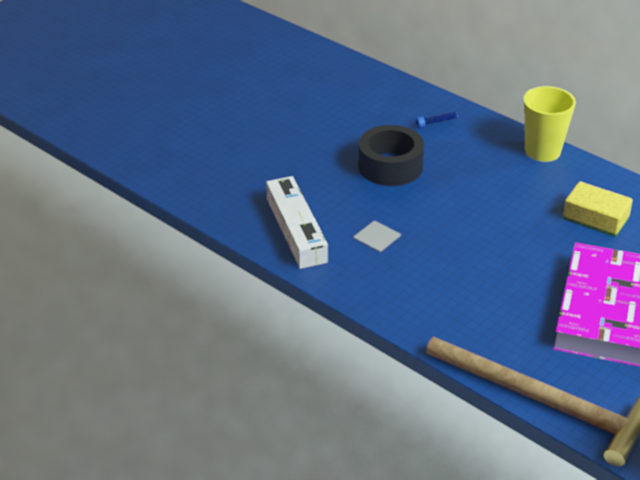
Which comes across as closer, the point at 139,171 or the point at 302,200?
the point at 302,200

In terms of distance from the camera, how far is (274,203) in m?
1.894

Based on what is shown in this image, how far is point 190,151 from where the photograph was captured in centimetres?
204.8

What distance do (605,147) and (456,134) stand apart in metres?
0.470

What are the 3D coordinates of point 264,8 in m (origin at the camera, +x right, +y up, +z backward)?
(-0.133, 0.557, -2.904)

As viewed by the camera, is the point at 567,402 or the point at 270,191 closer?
the point at 567,402

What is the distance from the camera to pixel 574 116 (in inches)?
95.54

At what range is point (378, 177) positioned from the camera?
1.963 meters

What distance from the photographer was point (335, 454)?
270.4cm

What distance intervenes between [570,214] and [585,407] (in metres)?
0.416

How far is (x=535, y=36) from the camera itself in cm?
239.3

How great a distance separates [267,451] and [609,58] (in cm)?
113.6

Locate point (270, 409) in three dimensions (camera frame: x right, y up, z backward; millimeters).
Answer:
(-115, -394, -2810)

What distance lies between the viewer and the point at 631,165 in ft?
7.844

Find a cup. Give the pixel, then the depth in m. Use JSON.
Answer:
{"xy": [546, 121], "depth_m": 1.957}

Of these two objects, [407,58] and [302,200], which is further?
[407,58]

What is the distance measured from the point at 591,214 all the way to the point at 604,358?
28.7 centimetres

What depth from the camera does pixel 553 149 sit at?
200.2cm
